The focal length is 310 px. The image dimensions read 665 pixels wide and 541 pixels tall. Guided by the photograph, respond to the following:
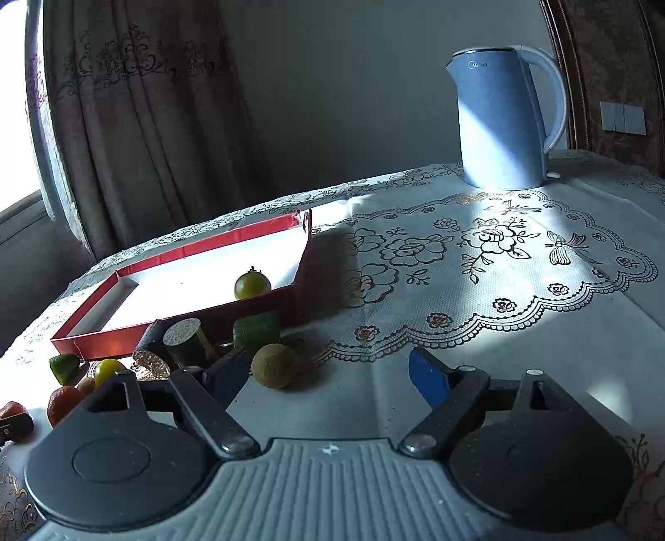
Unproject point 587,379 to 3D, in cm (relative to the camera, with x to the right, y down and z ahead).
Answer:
(14.5, 5.7, 12.2)

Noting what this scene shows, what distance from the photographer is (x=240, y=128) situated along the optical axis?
120.7 centimetres

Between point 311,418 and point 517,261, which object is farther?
point 517,261

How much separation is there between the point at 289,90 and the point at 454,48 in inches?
27.63

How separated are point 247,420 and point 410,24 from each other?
135.8 centimetres

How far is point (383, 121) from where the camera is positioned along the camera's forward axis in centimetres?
112.0

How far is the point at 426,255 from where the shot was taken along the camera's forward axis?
0.284 meters

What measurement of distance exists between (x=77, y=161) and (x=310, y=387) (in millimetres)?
886

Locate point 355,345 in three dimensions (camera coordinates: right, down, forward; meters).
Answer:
(0.018, 0.045, 0.205)

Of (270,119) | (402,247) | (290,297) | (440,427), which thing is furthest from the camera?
(270,119)

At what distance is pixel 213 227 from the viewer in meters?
0.595

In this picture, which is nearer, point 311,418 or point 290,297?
point 311,418

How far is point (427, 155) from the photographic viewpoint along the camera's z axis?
45.06 inches

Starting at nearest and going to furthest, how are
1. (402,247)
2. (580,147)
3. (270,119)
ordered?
(402,247)
(580,147)
(270,119)

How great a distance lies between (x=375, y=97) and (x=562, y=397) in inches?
49.75

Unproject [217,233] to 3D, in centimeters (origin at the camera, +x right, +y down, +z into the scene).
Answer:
(-20.4, -8.1, 54.4)

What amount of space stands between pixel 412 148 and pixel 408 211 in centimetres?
88.5

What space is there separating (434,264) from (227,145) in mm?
1144

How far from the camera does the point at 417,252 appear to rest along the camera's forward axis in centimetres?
29.4

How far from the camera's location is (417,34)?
913 millimetres

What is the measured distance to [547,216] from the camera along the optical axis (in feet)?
0.966

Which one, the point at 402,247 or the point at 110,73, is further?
the point at 110,73

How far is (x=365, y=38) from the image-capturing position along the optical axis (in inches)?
37.98
